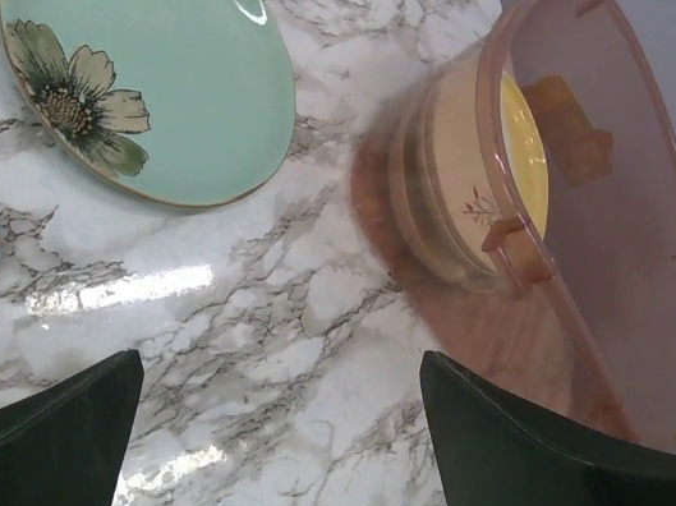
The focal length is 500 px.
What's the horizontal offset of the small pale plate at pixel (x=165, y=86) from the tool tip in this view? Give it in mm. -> 85 mm left.
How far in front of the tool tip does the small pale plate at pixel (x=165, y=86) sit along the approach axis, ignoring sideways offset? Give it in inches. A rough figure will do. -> Roughly 10 in.
